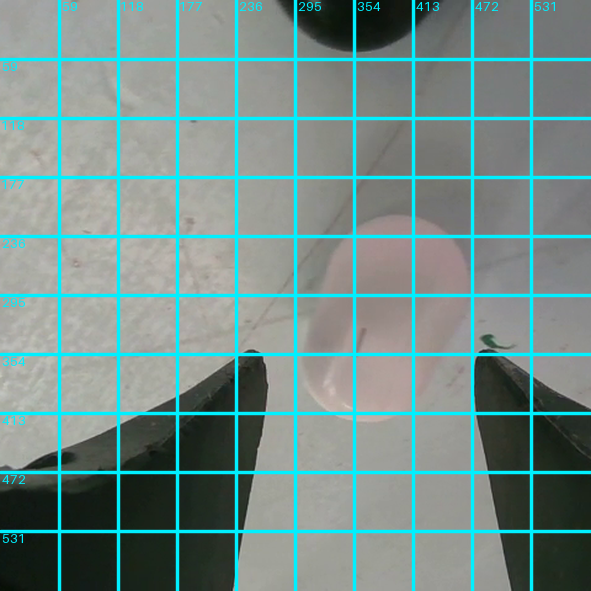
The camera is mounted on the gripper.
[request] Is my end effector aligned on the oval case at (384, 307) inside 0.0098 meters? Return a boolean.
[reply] false
